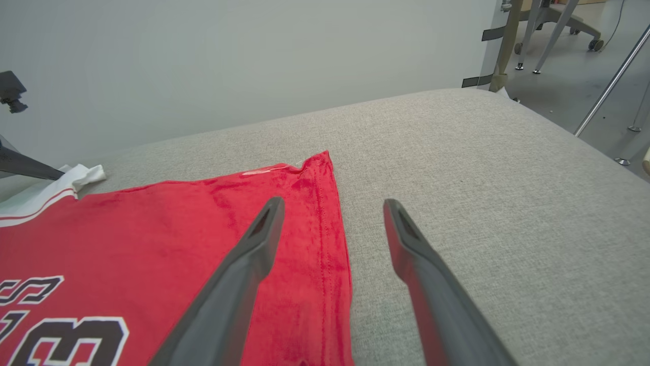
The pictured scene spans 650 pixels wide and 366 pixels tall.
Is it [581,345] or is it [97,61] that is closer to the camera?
[581,345]

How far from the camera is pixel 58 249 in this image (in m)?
0.213

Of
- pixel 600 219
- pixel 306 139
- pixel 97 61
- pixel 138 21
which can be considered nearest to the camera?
pixel 600 219

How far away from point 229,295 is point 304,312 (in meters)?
0.097

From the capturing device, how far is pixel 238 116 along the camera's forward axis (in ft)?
1.926

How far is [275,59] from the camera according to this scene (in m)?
0.506

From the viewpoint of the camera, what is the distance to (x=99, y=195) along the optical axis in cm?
25.1

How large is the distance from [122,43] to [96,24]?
0.050 m

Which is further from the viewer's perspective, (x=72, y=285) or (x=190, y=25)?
(x=190, y=25)

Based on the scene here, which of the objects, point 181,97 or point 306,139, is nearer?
point 306,139

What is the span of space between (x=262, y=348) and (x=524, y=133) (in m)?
0.323

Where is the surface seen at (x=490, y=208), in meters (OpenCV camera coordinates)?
(0.129, 0.021, 0.191)

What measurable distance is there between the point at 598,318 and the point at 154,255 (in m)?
0.294

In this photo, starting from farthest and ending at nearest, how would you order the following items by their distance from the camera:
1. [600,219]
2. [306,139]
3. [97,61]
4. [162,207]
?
[97,61], [306,139], [162,207], [600,219]

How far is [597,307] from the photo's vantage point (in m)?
0.131

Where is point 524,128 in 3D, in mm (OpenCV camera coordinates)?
(229, -60, 278)

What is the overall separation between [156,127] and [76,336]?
561 millimetres

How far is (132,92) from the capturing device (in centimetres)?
53.9

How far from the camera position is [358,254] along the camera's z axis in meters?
0.176

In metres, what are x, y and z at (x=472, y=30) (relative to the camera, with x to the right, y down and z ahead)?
(0.296, -0.301, 0.485)

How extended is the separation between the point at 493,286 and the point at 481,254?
22mm

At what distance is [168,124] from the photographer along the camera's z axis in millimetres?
596

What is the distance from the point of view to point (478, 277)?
15.3 cm
